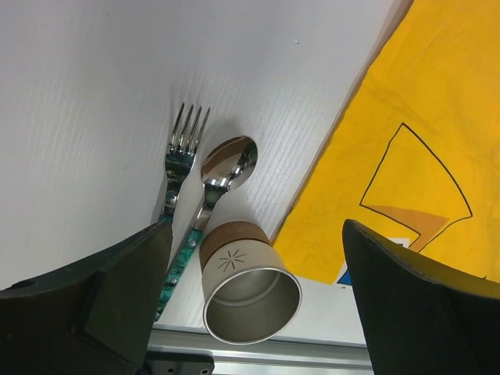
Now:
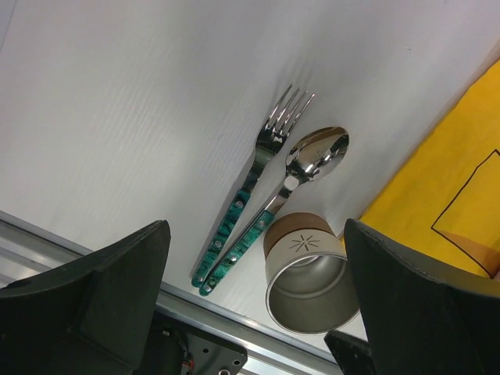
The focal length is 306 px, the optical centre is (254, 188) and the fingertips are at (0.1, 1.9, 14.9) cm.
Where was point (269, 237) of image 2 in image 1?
[202, 254]
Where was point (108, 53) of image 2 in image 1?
out of view
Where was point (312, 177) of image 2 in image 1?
[229, 189]
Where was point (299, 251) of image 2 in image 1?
[227, 271]
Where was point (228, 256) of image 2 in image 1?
[168, 280]
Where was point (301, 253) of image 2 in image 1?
[229, 272]
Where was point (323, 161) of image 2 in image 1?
[234, 174]
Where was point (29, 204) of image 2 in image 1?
out of view
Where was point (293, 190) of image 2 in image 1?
[215, 202]
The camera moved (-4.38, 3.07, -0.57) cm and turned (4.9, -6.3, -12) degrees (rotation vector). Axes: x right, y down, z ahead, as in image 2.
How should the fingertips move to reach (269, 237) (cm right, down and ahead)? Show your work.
Match in image 1: (202, 254)
Lens distortion: small
With the camera's turn undone = (202, 254) rotated by (-4.9, 6.3, 12) degrees = (220, 272)
Parallax in x = 220 − 269 = -49 px
Pixels from centre = 220 − 254 = -34 px
Depth = (focal length × move right − pixels from centre × move ahead) ÷ parallax = (306 × (-4.38) − (-34) × (-0.57)) ÷ (-49) = (-1340.28 − 19.38) ÷ (-49) = -1359.66 ÷ (-49) = 27.7 cm
Right of the camera = (x − centre x) × depth ÷ focal length = (269 − 254) × 27.7 ÷ 306 = 1.4 cm
Down from the camera = (y − centre y) × depth ÷ focal length = (237 − 188) × 27.7 ÷ 306 = 4.4 cm
From the fingertips = (right, down, depth) − fingertips = (1.4, 4.4, 27.7) − (0.1, 1.9, 14.9) = (1.3, 2.5, 12.8) cm
Between the fingers? no
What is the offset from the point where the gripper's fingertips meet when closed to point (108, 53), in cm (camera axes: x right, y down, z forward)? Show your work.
Match in image 1: out of view, so can't triangulate
Depth ≈ 23.3 cm
Right of the camera = (x − centre x) × depth ÷ focal length = (108 − 254) × 23.3 ÷ 306 = -11.1 cm
Down from the camera = (y − centre y) × depth ÷ focal length = (53 − 188) × 23.3 ÷ 306 = -10.3 cm
From the fingertips = (right, down, depth) − fingertips = (-11.1, -10.3, 23.3) − (0.1, 1.9, 14.9) = (-11.2, -12.2, 8.4) cm
Between the fingers? no
